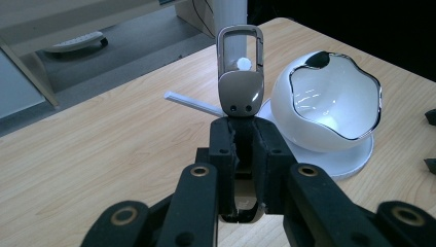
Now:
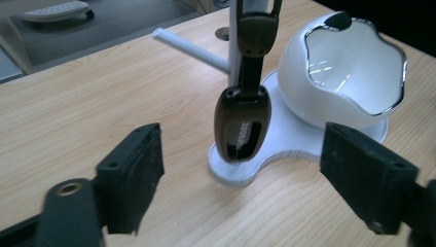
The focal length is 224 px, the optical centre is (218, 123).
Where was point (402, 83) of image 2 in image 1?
[379, 109]
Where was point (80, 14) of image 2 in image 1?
[96, 43]
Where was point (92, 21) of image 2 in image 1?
[106, 47]
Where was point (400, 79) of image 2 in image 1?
[377, 105]
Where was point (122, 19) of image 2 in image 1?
[133, 44]
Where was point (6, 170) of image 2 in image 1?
[47, 196]
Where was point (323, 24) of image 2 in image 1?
[304, 64]
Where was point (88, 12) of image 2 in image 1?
[103, 40]
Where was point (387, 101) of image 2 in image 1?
[366, 125]
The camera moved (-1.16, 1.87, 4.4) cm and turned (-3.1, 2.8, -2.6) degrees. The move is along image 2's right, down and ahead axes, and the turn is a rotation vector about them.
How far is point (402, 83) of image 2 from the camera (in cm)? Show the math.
Match in image 1: (379, 109)
Lens distortion: small
Without the rotation = (379, 109) rotated by (3.1, -2.8, 2.6) degrees = (364, 104)
Shift in x = 364 − 402 = -38 px
Pixels from centre = 364 − 218 = 146 px
Depth = (focal length × move right − pixels from centre × move ahead) ÷ shift = (224 × (-1.16) − 146 × 4.4) ÷ (-38) = (-259.84 − 642.4) ÷ (-38) = -902.24 ÷ (-38) = 23.7 cm
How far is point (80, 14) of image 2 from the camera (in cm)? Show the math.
Match in image 1: (96, 43)
Lens distortion: small
Without the rotation = (96, 43) rotated by (3.1, -2.8, 2.6) degrees = (83, 20)
Shift in y = 20 − 14 = 6 px, too small to triangulate
Estimated depth ≈ 150.4 cm
